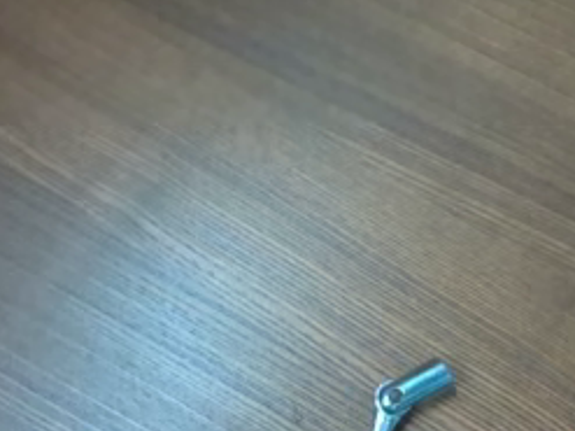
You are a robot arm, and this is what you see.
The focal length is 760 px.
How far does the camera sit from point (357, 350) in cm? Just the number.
35.2
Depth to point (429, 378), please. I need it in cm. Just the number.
33.9
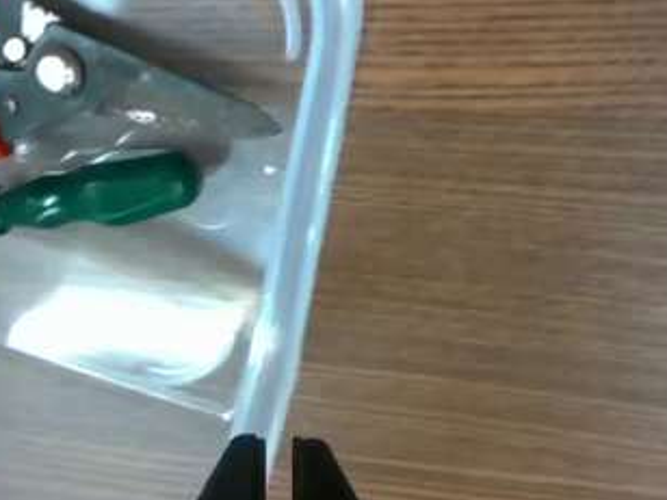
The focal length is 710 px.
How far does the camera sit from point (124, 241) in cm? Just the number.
21.0
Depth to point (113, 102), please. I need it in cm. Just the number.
18.1
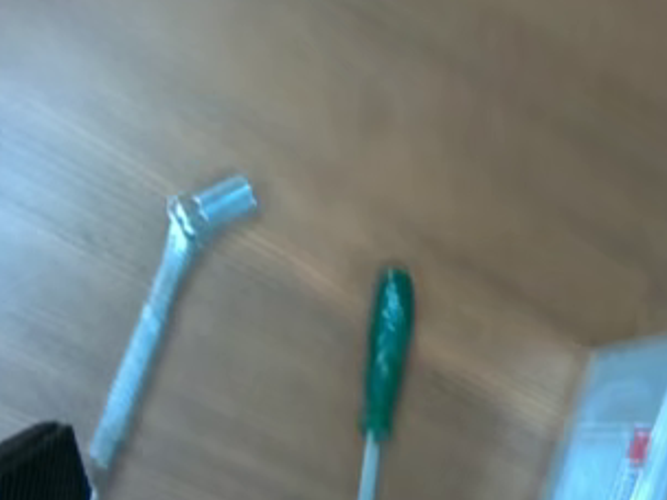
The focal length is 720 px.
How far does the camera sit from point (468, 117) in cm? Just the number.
35.6
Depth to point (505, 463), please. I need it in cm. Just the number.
32.6
